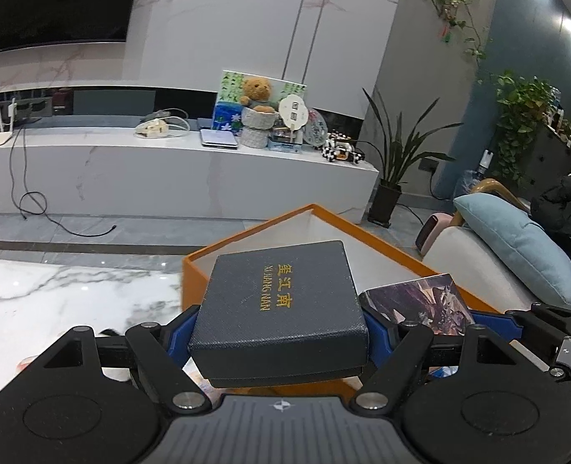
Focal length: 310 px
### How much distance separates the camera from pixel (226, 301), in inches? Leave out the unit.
5.3

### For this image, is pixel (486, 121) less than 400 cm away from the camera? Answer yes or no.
Yes

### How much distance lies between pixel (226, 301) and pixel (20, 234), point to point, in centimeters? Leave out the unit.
124.8

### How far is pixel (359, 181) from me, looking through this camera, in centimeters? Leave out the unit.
144.5

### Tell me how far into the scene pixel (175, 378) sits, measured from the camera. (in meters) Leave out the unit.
0.068

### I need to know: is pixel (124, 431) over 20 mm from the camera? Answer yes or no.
Yes

